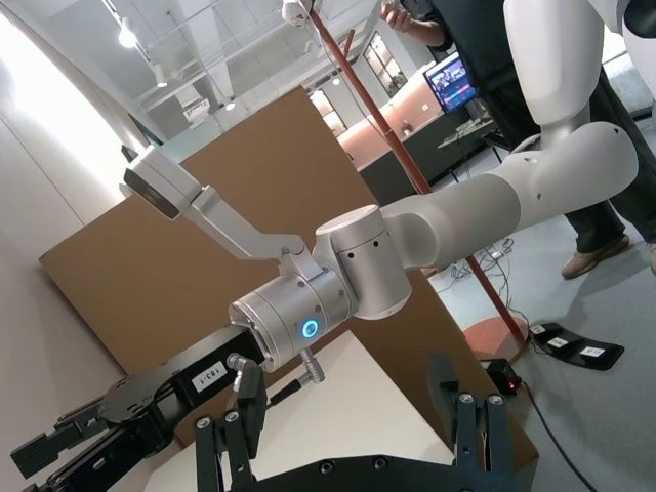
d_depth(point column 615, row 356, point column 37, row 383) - 0.58 meters.
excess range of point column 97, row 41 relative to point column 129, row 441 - 2.72 meters.
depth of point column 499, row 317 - 1.84 meters.
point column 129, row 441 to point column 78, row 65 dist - 3.59 meters.
